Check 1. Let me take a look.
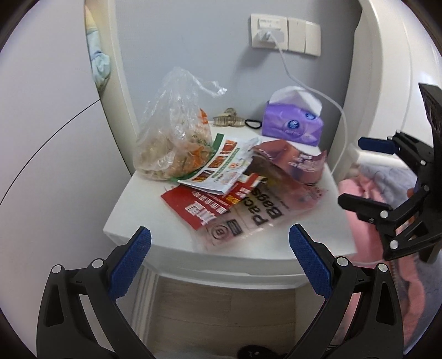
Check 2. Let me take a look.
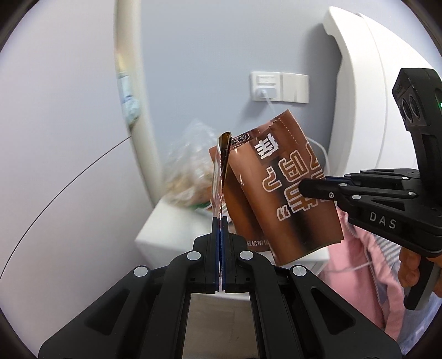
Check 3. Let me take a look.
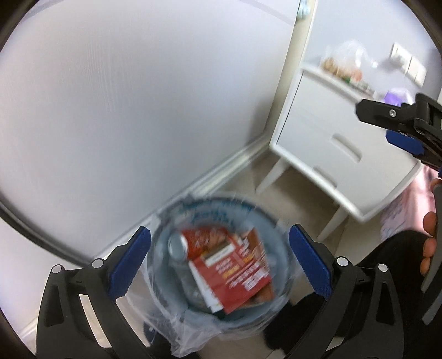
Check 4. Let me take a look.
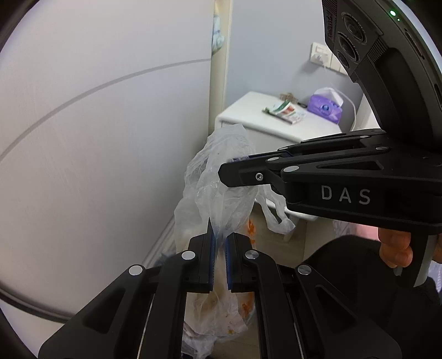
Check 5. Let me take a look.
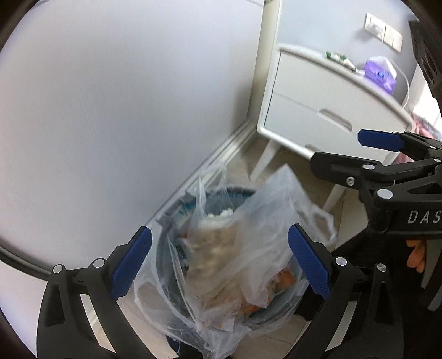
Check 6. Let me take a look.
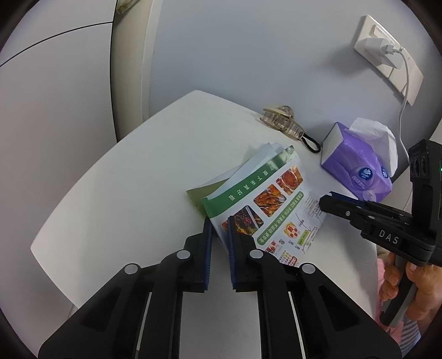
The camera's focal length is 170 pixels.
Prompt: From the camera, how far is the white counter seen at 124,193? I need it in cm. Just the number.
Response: 12.9

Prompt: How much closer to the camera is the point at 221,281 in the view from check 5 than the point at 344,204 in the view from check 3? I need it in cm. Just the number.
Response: 19.1

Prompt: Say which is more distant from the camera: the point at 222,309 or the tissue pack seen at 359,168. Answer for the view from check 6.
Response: tissue pack seen at 359,168

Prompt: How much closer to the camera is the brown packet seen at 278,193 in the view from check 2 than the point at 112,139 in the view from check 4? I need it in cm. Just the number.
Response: 11.9

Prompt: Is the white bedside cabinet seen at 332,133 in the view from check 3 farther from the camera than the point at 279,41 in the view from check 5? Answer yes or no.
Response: No.

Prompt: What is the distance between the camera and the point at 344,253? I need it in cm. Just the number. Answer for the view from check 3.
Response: 48.6

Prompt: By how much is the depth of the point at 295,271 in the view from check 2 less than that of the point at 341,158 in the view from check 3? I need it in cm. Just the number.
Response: 28.8

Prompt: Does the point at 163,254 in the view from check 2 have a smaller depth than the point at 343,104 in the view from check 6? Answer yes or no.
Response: No.

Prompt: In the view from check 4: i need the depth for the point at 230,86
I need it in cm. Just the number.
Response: 68.0

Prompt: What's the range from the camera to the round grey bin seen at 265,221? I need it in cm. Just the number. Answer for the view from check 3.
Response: 31.9

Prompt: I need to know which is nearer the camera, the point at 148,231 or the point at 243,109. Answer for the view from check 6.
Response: point at 148,231

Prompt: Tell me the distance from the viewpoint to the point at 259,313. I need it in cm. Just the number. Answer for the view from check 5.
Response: 20.0

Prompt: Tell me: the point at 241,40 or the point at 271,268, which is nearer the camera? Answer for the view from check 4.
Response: point at 271,268

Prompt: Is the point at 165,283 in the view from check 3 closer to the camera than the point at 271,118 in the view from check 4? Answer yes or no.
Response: Yes.

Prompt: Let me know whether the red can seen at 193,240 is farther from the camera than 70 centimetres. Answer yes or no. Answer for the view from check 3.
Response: No.

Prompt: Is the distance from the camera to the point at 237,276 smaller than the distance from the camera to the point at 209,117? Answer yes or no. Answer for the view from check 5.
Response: Yes.

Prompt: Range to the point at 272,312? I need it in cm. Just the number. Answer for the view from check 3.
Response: 20.2

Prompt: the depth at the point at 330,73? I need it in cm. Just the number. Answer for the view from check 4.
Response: 46.8

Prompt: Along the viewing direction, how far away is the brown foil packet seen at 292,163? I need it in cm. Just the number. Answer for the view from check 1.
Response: 26.3

